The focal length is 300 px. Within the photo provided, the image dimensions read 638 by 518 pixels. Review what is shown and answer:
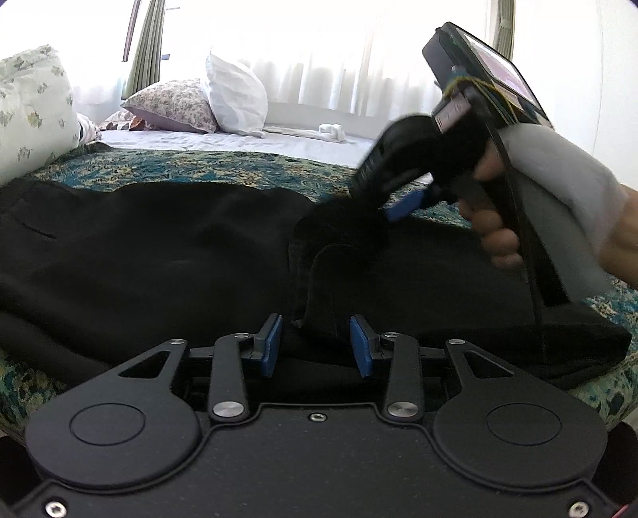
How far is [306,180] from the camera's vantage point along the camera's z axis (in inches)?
19.44

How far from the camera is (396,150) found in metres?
0.173

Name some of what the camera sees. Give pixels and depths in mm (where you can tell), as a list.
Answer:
- grey sleeve [566,179]: 113 mm
- folded white cloth [330,132]: 1279 mm
- pants [159,255]: 195 mm
- pale sheet [223,139]
- patterned teal bedspread [223,169]
- white pillow [237,95]: 988 mm

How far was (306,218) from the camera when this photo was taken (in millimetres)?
269

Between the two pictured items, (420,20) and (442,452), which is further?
(420,20)

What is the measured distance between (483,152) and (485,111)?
1.28 inches

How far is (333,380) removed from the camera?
0.125 meters

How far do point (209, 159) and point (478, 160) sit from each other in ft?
1.706

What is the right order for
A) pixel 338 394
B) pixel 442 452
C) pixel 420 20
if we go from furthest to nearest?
1. pixel 420 20
2. pixel 338 394
3. pixel 442 452

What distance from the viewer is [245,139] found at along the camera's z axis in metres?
0.937

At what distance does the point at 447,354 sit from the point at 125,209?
0.267 m

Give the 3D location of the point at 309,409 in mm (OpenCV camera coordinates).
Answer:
(-2, 36, 61)

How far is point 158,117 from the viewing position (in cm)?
95.7

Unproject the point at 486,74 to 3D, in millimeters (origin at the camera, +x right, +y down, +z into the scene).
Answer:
(96, -101, 127)

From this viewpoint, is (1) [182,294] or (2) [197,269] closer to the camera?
(1) [182,294]

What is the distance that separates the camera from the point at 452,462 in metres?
0.041

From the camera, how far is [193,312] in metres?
0.153

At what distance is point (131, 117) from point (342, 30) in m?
1.242
